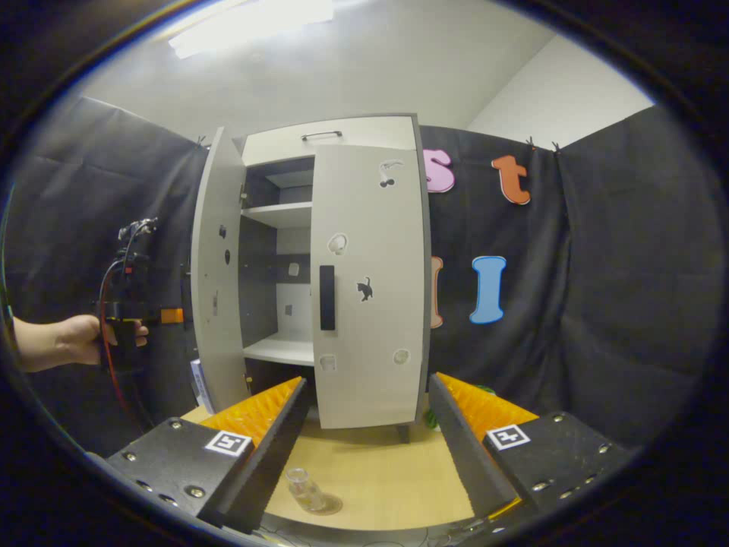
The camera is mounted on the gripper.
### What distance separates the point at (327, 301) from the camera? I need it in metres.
~0.538m

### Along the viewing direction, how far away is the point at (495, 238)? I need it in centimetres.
~89.3cm

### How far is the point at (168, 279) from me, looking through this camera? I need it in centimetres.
~71.7cm

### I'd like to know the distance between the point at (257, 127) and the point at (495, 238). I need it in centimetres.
~252.3cm

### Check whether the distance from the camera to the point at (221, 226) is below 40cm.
No

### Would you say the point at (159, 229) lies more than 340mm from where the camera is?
Yes

